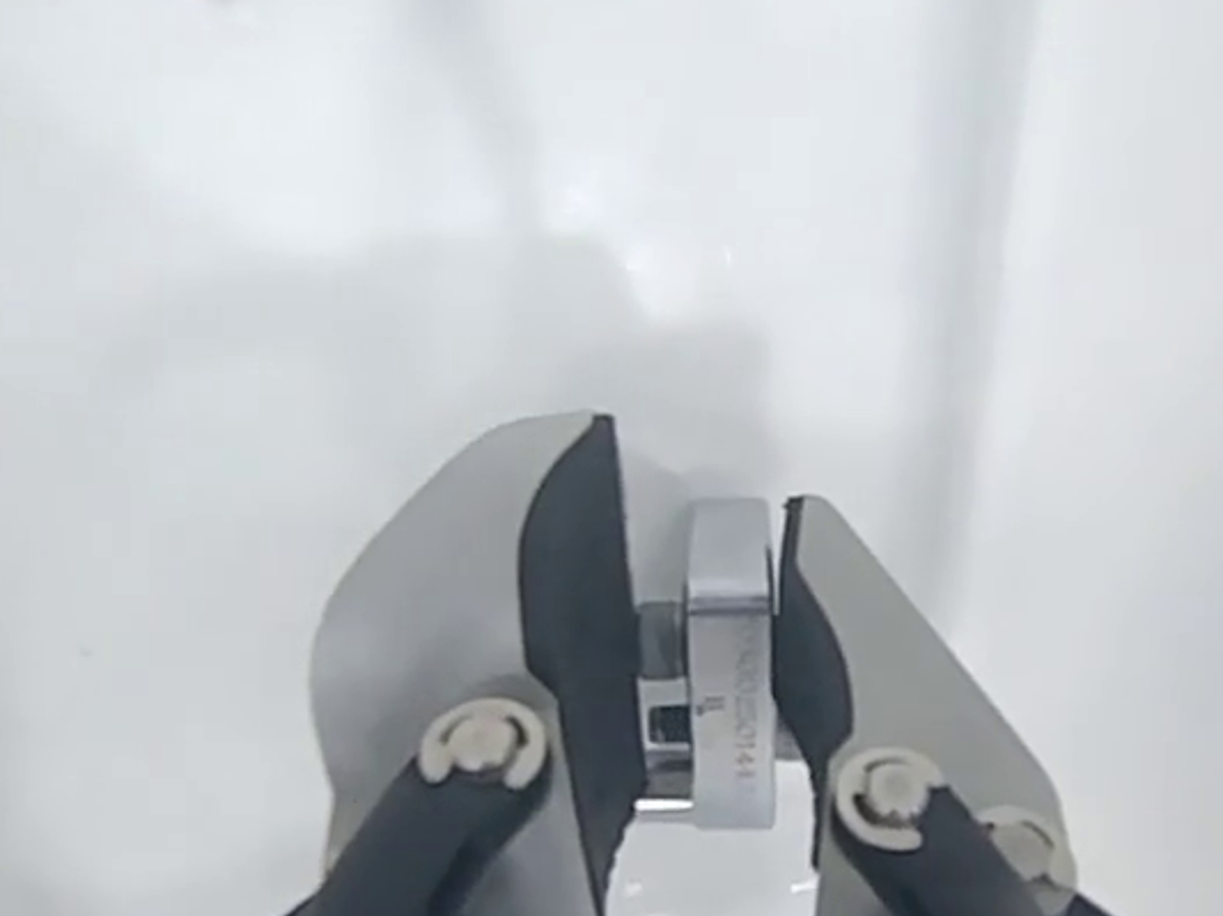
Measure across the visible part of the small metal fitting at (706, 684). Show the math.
True size: about 3.9 cm
Endpoints: (706, 499), (706, 829)
Apparent size = 829 - 499 = 330 px
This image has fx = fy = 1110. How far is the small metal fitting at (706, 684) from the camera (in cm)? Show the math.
Depth = focal length * true size / apparent size = 1110 * 3.9 / 330 = 13.1 cm
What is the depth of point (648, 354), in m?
0.133
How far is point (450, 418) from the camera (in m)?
0.130
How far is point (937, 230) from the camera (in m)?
0.135
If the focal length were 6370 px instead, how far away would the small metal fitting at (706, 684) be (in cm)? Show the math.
Depth = focal length * true size / apparent size = 6370 * 3.9 / 330 = 75.3 cm
